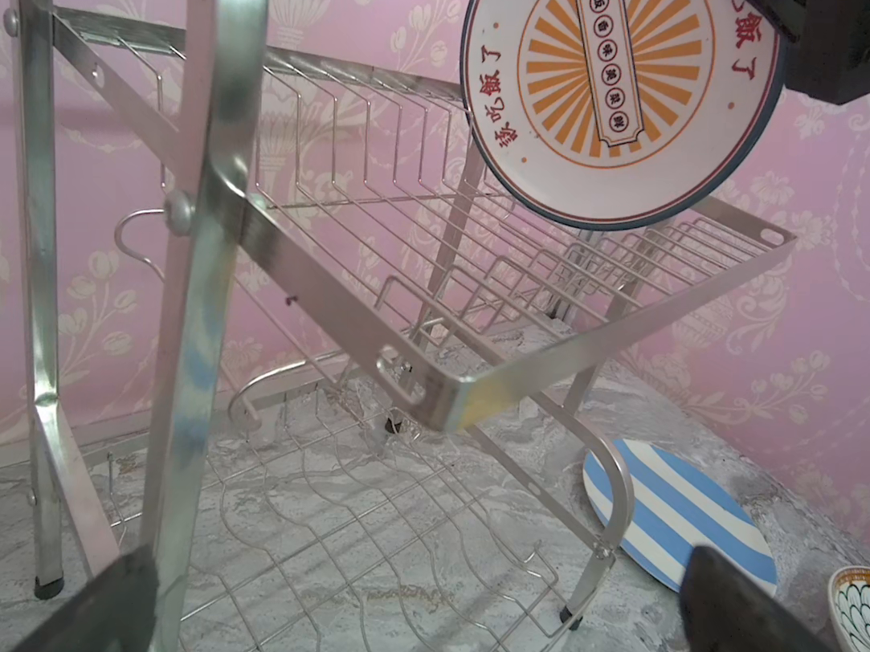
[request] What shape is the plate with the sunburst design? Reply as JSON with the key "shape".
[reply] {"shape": "round"}
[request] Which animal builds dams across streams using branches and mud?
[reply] Beavers build dams across streams using branches and mud.
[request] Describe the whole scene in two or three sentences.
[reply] A silver metal dish rack with wire shelves stands in front of pink floral wallpaper. A decorated plate with red Chinese characters is at the top of the view, near a dark object at the upper right. A blue and white striped plate and part of a patterned bowl are at the lower right.
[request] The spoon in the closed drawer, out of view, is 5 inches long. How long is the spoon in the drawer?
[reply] 5 inches
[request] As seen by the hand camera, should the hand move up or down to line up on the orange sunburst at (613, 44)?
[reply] Move the hand up.
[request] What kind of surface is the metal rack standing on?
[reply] A grey, marble-patterned surface
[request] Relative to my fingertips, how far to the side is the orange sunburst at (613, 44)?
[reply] 12.3 cm to the right, roughly.
